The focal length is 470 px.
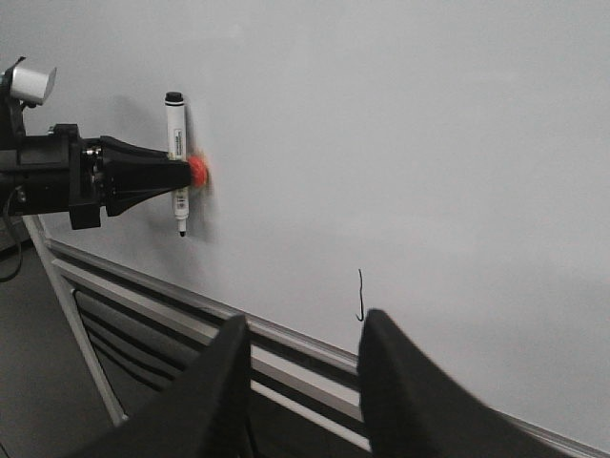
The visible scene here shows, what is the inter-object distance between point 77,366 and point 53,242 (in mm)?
311

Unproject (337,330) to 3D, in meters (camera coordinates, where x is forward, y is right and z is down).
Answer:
(0.395, 0.025, 0.094)

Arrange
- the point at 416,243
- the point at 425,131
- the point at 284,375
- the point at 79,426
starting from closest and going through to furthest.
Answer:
the point at 425,131 < the point at 416,243 < the point at 284,375 < the point at 79,426

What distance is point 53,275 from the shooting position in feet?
2.67

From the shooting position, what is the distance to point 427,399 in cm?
7.5

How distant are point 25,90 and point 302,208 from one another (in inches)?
8.47

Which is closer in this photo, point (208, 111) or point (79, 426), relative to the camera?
point (208, 111)

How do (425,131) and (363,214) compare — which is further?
(363,214)

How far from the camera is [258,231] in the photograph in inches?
15.99

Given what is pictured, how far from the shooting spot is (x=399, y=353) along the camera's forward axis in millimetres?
89

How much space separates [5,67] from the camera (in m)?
0.59

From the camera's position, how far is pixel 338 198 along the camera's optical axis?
0.33m

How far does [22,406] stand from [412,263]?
93.4 cm

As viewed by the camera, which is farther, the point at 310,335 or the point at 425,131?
the point at 310,335

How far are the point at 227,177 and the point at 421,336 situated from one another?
204mm

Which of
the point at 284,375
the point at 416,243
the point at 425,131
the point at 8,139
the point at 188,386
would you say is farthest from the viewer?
the point at 284,375

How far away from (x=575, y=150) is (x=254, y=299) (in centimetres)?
31.0

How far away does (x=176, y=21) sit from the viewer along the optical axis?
1.189ft

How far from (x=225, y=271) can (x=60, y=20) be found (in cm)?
29.5

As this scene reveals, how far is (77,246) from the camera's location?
702mm

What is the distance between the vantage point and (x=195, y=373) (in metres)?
0.08

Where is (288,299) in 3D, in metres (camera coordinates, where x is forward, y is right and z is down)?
(0.419, -0.019, 0.072)

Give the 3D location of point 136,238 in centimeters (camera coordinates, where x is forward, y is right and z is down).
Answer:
(56.1, -20.6, 2.3)
